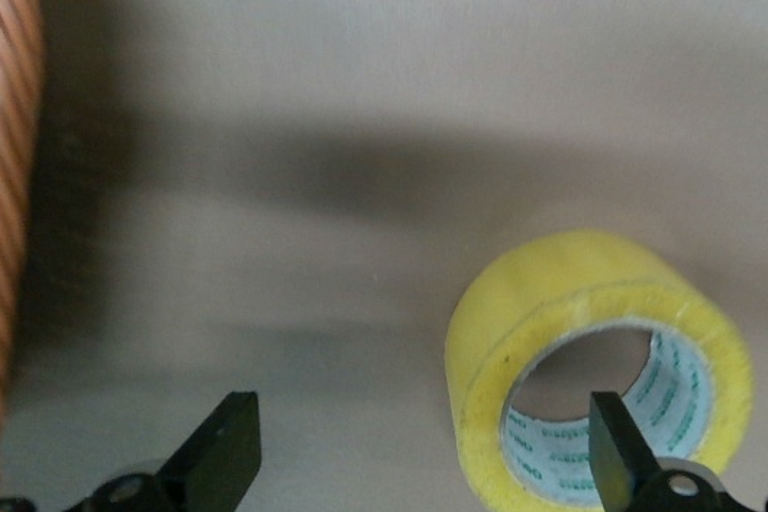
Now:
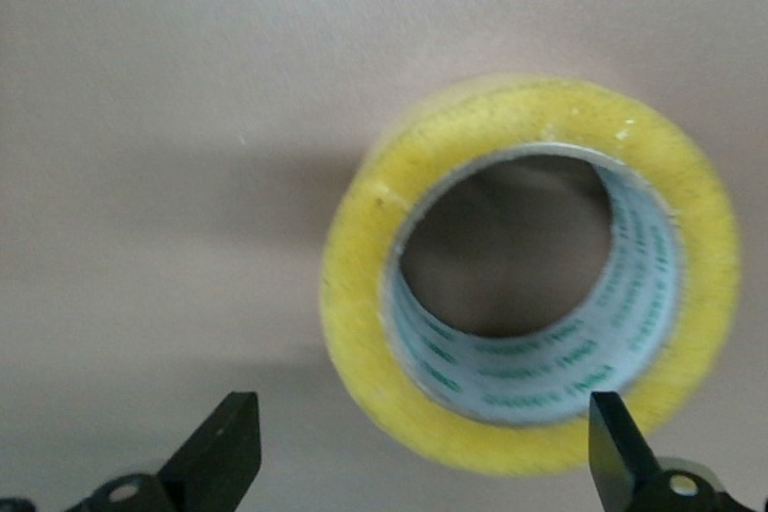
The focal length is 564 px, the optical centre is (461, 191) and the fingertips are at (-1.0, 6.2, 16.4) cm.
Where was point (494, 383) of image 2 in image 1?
[563, 468]
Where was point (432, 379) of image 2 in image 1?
[524, 471]
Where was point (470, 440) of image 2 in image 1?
out of view
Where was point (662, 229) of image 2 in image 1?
[700, 372]
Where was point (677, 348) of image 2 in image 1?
[704, 453]
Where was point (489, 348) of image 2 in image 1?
[552, 432]
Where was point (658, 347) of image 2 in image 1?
[690, 452]
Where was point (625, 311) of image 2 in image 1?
[663, 415]
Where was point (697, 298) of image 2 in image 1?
[721, 419]
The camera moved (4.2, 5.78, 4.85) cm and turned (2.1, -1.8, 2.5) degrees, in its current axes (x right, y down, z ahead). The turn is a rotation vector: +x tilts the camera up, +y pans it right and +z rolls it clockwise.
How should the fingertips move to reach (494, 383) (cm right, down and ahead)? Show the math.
In image 1: (563, 468)
Lens distortion: small
With the camera's turn undone = (563, 468) rotated by (-2.1, 1.8, -2.5) degrees = (596, 491)
Disparity in y = 491 − 383 = 108 px
Pixels from centre = 491 − 191 = 300 px
Depth = (focal length × move down − pixels from centre × move ahead) / disparity = (564 × 5.78 − 300 × 4.85) / 108 = (3259.92 − 1455) / 108 = 1804.92 / 108 = 16.7 cm
Right of the camera = (x − centre x) × depth / focal length = (494 − 461) × 16.7 / 564 = 1.0 cm
Down from the camera = (y − centre y) × depth / focal length = (383 − 191) × 16.7 / 564 = 5.7 cm
Offset = (right, down, depth) − fingertips = (1.0, 5.7, 16.7) − (-1.0, 6.2, 16.4) = (2.0, -0.5, 0.3) cm
Between the fingers? maybe
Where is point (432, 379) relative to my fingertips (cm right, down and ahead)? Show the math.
In image 1: (524, 471)
Lens distortion: small
With the camera's turn undone = (524, 471) rotated by (-2.1, 1.8, -2.5) degrees = (556, 495)
Disparity in x = 556 − 432 = 124 px
Pixels from centre = 556 − 461 = 95 px
Depth = (focal length × move right − pixels from centre × move ahead) / disparity = (564 × 4.2 − 95 × 4.85) / 124 = (2368.8 − 460.75) / 124 = 1908.05 / 124 = 15.4 cm
Right of the camera = (x − centre x) × depth / focal length = (432 − 461) × 15.4 / 564 = -0.8 cm
Down from the camera = (y − centre y) × depth / focal length = (379 − 191) × 15.4 / 564 = 5.1 cm
Offset = (right, down, depth) − fingertips = (-0.8, 5.1, 15.4) − (-1.0, 6.2, 16.4) = (0.2, -1.1, -1.0) cm
Between the fingers? maybe
